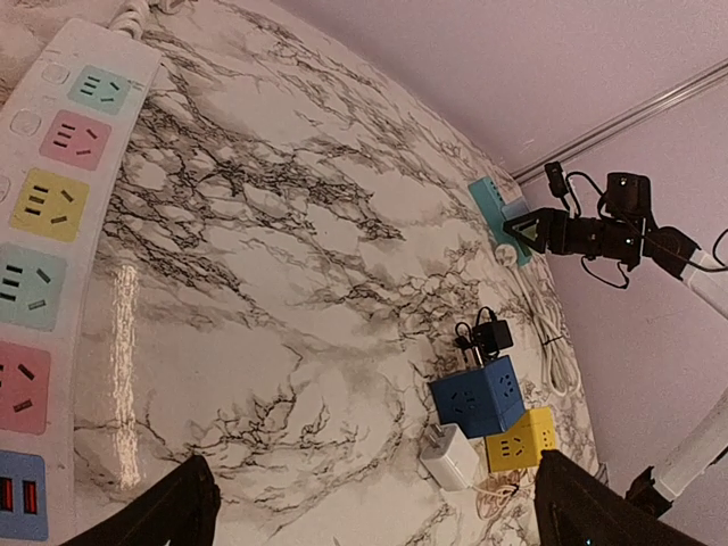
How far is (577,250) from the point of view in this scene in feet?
1.69

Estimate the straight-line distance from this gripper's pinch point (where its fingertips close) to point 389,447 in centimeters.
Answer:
19.2

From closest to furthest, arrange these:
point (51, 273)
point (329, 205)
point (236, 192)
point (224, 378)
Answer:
point (51, 273)
point (224, 378)
point (236, 192)
point (329, 205)

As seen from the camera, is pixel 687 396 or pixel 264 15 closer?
pixel 264 15

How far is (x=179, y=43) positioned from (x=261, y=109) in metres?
0.10

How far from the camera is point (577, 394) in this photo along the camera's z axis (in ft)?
2.17

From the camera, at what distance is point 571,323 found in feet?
2.61

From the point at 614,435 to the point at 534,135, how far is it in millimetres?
694

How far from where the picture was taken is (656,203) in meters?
0.69

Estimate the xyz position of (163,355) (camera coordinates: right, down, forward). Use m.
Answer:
(-0.110, 0.039, 0.180)

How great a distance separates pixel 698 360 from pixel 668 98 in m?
0.60

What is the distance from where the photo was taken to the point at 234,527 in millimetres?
167

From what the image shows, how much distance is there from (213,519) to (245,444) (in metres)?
0.11

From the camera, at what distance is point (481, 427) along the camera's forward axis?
0.982 feet

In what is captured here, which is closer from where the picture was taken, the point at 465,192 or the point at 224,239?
the point at 224,239

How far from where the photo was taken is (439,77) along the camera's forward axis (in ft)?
1.99

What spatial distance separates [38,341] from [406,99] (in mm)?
587

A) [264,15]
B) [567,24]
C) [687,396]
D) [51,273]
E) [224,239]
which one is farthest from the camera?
[687,396]

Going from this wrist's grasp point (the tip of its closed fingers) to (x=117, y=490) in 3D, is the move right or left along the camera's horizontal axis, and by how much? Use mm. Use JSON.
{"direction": "left", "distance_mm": 120}

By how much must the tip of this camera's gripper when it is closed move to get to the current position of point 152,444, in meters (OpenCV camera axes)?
(-0.109, 0.028, 0.065)

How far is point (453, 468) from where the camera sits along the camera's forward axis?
10.78 inches

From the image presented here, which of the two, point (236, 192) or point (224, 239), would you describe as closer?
point (224, 239)

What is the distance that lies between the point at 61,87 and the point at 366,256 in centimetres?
26.9

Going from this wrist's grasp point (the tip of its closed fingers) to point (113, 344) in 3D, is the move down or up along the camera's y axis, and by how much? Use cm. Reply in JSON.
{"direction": "up", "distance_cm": 2.1}

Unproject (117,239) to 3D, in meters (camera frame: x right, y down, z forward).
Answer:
(-0.141, -0.023, 0.182)

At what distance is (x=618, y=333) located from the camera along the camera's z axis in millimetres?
718

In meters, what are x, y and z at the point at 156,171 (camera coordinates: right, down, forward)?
(-0.138, -0.070, 0.214)
